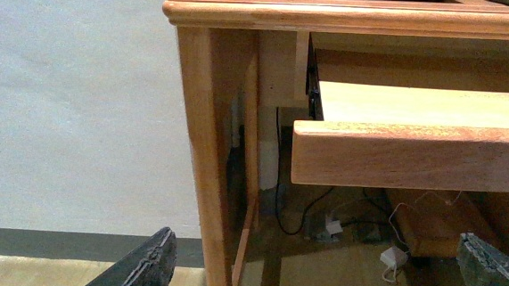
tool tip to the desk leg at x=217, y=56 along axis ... 14.4 inches.
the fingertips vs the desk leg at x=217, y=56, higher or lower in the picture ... Lower.
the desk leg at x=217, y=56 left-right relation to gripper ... Left.
